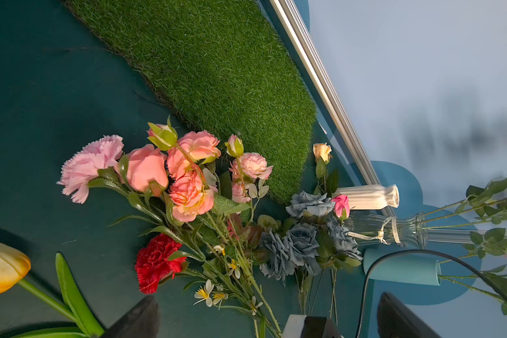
1. Which way is the red carnation at x=153, y=266 from the fingertips, left or right, and how far? Report lengths in cm. Round it.
left: 13
2. Which way is the stem at x=61, y=308 from the fingertips, left or right, and how far? Report lengths in cm. Round it.
left: 21
3. Which way is the pink carnation at x=100, y=154 from the fingertips, left or right, and how far? Report lengths in cm. Round it.
left: 17
4. Which way is the large leaf at x=87, y=322 from the fingertips, left or right, and how far? Report lengths in cm. Round it.
left: 20
5. In the camera on the hand, the large leaf at x=87, y=322 is how much up or down from the gripper center line? Report lengths in cm. Round it.
down: 15
